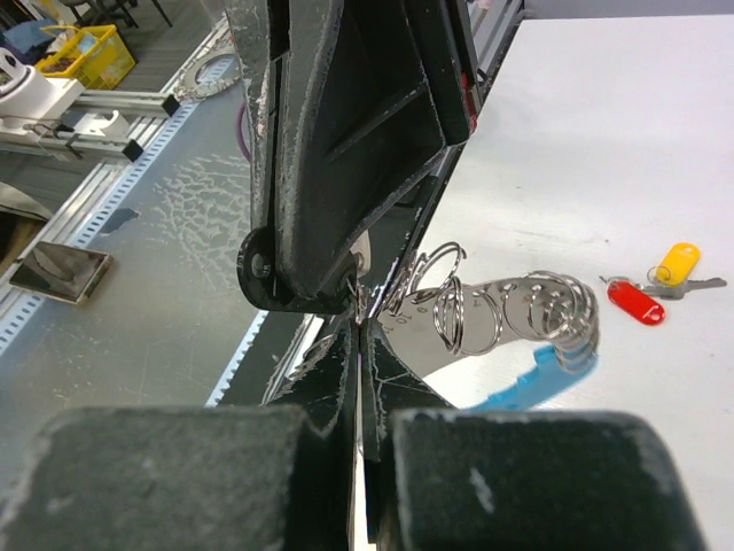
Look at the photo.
(1) Identify the one closer to the camera: the spot at pixel [411, 69] or the spot at pixel [184, 242]. Reply in plain English.
Solution: The nearer one is the spot at pixel [411, 69].
(2) What is the distance between the camera and the spot at pixel [490, 184]? Reply in plain English.
Solution: Around 50 cm.
(3) How much larger is the depth of the spot at pixel [692, 324] than that of the spot at pixel [301, 215]? Reply in plain English.
Solution: Approximately 25 cm.
